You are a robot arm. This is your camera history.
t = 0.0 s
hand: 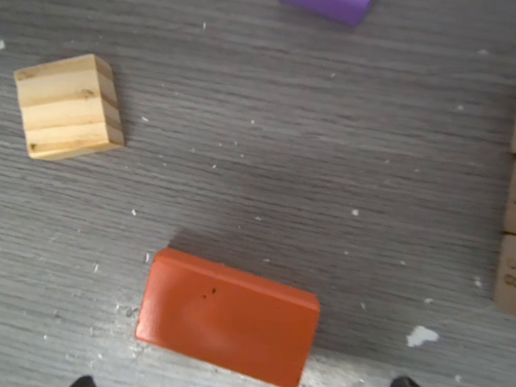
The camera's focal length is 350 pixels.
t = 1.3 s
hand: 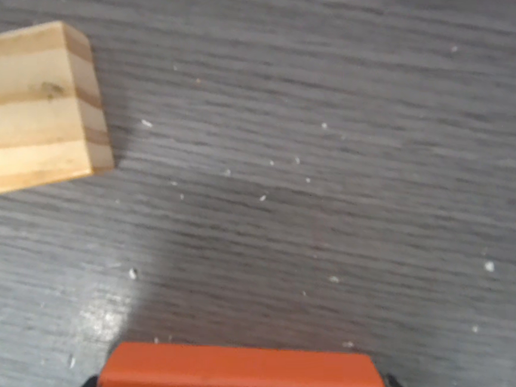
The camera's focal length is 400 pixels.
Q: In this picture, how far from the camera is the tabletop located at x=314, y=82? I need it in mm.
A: The depth is 91 millimetres.
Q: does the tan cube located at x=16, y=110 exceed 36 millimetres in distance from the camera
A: Yes
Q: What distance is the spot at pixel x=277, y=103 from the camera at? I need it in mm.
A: Approximately 92 millimetres.
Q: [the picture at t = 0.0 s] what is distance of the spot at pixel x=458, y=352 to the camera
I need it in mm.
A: 131 millimetres.
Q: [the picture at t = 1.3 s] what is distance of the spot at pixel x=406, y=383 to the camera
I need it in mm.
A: Somewhere near 101 millimetres.
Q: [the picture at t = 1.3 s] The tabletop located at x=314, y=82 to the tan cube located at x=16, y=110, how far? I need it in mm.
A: Approximately 63 millimetres.
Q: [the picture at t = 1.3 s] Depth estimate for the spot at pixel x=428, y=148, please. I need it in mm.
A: Roughly 93 millimetres from the viewpoint.
